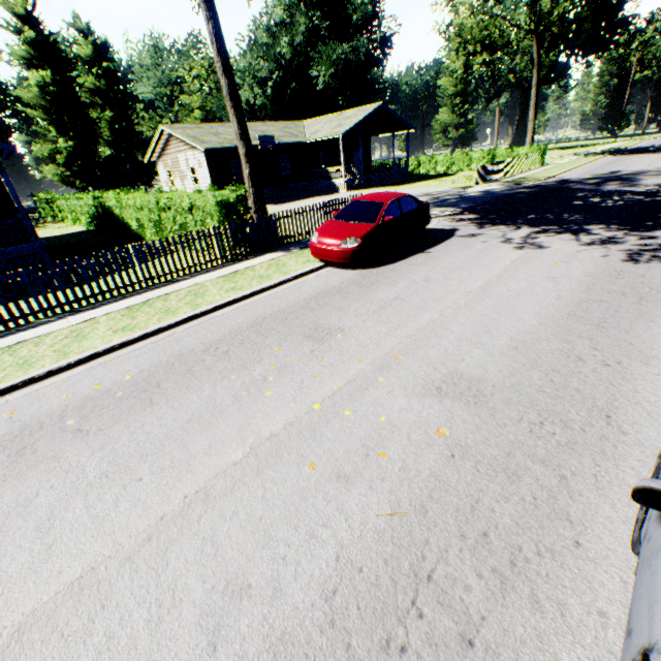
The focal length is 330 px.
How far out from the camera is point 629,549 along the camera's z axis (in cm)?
252

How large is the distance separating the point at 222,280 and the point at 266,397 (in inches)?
230

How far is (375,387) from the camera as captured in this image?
457 centimetres

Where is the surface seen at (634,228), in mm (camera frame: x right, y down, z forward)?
(9218, -3083, 10016)

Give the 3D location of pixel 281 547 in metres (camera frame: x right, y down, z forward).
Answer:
(-0.42, 1.84, 2.80)

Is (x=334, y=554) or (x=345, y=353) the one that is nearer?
(x=334, y=554)

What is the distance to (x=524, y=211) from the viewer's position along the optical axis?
1395cm

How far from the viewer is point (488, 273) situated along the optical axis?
8.01 metres

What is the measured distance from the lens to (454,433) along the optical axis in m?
3.70

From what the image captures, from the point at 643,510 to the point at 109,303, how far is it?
1059cm

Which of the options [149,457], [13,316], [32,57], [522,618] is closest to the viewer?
[522,618]

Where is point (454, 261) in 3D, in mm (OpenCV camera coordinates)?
(3407, -1880, 9047)

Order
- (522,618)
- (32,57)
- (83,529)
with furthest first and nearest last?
(32,57), (83,529), (522,618)

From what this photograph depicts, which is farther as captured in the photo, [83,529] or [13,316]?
[13,316]

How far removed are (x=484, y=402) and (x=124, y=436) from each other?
15.0 feet

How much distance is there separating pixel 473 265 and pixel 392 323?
382 centimetres

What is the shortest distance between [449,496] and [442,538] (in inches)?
16.2

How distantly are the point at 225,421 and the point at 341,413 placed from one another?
1.50m

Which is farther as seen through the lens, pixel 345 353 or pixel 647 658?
pixel 345 353

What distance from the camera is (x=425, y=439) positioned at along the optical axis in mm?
3668

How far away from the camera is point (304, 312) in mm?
7121

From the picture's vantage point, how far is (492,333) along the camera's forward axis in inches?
217

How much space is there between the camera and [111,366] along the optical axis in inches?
234
